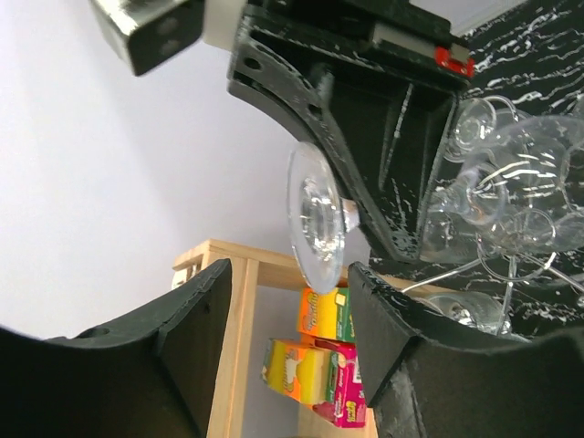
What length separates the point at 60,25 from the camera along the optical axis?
1.895ft

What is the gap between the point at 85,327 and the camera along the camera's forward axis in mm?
547

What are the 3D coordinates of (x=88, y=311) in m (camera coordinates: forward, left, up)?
(0.552, 0.320, -0.140)

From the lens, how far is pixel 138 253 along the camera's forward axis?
60.0 centimetres

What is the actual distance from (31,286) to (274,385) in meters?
0.389

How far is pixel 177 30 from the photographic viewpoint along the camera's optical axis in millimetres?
161

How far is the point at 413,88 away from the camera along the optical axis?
15.4 centimetres

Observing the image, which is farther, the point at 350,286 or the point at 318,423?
the point at 318,423

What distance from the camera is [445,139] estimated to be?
165 millimetres

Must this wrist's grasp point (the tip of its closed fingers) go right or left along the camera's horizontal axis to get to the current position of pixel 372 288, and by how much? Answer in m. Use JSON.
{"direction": "right", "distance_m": 0.026}

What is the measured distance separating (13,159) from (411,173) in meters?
0.600

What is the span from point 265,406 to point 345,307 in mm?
292

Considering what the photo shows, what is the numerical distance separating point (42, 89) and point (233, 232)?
0.388m

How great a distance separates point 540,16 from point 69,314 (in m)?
0.942

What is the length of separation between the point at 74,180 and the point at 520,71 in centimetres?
79.6

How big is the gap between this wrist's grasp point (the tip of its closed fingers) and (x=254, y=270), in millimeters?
282

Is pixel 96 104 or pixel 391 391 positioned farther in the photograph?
pixel 96 104

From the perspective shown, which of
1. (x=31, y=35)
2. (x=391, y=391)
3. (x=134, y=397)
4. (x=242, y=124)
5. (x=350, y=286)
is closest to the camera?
(x=134, y=397)

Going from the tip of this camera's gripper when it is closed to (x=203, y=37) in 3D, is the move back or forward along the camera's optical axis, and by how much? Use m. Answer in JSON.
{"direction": "forward", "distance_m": 0.030}

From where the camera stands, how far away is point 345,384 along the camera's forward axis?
1.593ft

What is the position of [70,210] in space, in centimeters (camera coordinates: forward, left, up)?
(55.6, 35.1, 1.9)

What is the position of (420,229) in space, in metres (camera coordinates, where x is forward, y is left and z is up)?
(0.165, -0.059, -0.003)

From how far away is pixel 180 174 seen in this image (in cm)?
65.3

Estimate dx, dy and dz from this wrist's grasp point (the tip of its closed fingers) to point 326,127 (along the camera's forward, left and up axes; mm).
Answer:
(4, -16, 60)

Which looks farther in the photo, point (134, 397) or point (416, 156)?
point (416, 156)

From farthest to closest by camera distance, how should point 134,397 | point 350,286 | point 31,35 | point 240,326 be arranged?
point 31,35 > point 240,326 > point 350,286 > point 134,397

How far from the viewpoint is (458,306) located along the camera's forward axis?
323 mm
